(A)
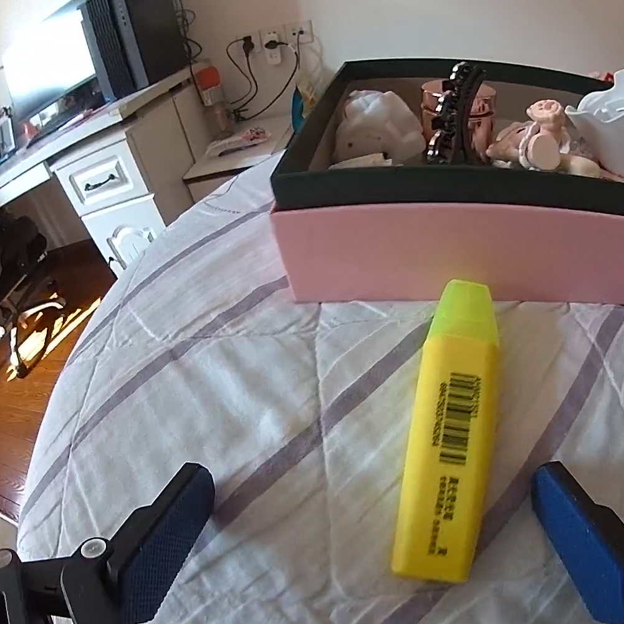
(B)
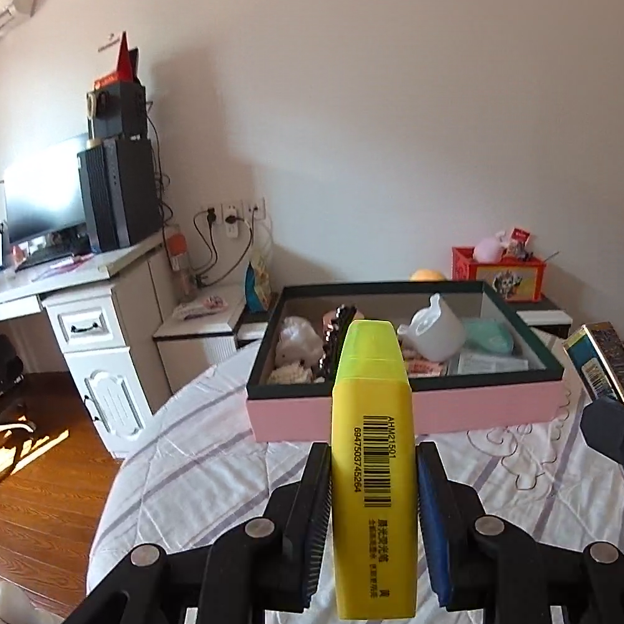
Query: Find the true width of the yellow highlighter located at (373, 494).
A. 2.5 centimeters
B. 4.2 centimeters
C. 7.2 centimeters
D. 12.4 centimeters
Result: A
